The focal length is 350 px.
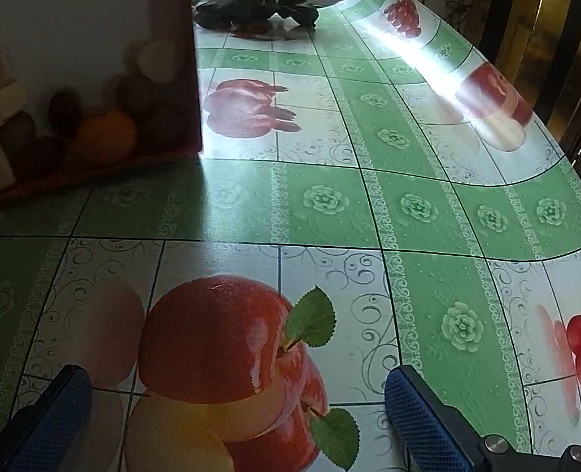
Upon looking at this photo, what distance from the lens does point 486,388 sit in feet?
0.379

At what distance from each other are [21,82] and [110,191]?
0.076 m

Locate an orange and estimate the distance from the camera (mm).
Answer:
(107, 134), 149 mm

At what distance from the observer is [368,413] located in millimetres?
106

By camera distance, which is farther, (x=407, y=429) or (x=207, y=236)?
(x=207, y=236)

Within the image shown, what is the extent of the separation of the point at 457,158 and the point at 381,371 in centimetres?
16.7

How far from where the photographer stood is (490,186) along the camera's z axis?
0.666 ft

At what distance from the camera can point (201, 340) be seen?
0.382ft

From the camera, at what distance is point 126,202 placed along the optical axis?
0.513 ft

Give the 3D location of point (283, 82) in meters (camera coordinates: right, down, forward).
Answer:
(-0.002, -0.125, 0.264)

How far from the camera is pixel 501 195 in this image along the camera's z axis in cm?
19.8

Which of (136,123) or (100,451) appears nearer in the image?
(100,451)

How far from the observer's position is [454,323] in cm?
13.4

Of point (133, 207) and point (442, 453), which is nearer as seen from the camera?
point (442, 453)

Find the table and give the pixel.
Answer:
[400,210]

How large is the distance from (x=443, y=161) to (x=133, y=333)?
0.682 ft

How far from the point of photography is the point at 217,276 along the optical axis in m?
0.135

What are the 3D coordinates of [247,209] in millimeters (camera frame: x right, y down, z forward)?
(-20, -12, 161)

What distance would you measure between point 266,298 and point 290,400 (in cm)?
4.0
